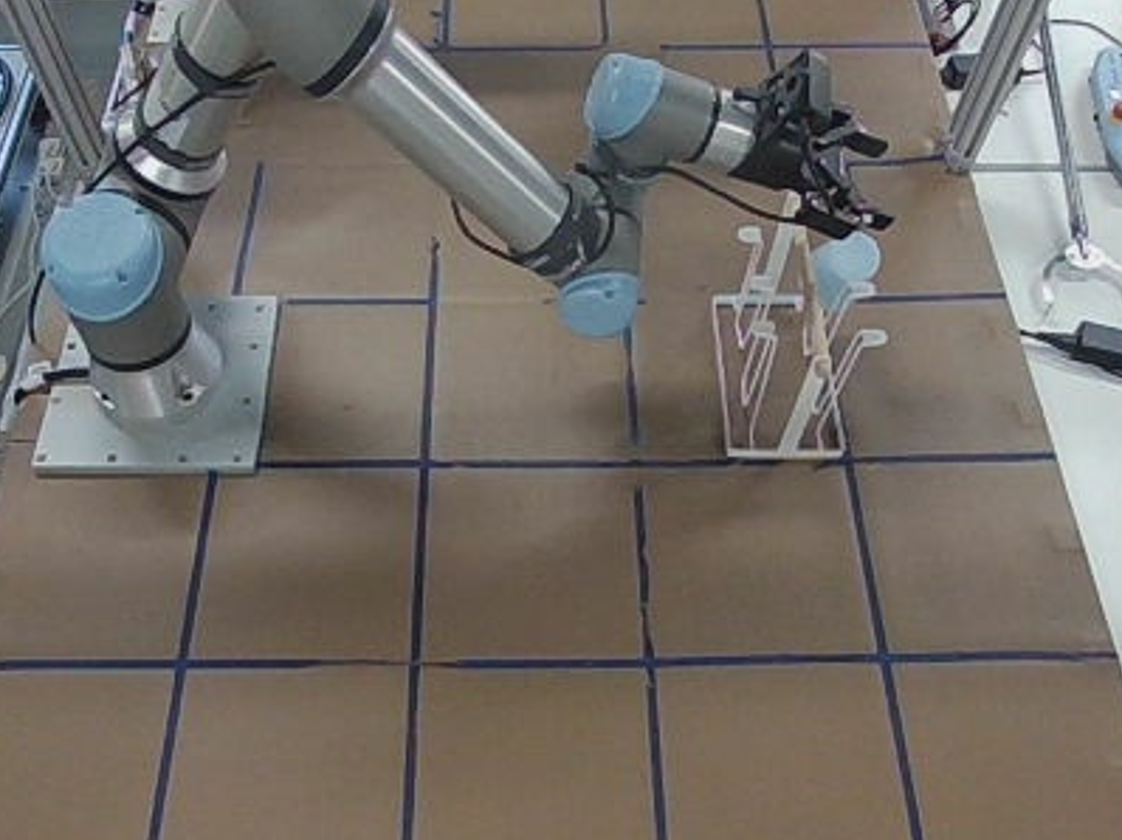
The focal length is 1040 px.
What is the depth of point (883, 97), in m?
1.485
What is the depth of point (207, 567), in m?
1.120
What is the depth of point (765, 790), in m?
0.997
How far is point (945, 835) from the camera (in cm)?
97.3
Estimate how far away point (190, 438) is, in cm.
118.4
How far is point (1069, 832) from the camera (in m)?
0.973
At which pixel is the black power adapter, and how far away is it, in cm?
(1112, 342), 132.8 cm
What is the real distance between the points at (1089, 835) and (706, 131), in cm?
75.0
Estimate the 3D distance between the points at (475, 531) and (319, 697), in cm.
24.4
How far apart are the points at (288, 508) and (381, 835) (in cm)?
37.8
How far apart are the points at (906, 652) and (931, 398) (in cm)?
32.8
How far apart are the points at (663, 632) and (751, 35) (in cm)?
98.1
